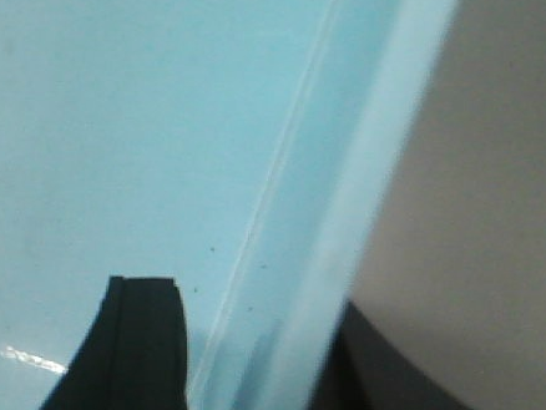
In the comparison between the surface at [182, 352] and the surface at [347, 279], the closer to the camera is the surface at [182, 352].
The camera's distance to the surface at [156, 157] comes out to 7.2 inches.
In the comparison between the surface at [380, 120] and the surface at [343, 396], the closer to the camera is the surface at [343, 396].
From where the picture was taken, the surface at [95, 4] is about 7.0 inches away.
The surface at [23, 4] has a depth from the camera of 7.0 inches.
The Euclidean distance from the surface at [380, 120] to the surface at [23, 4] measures 4.4 inches.
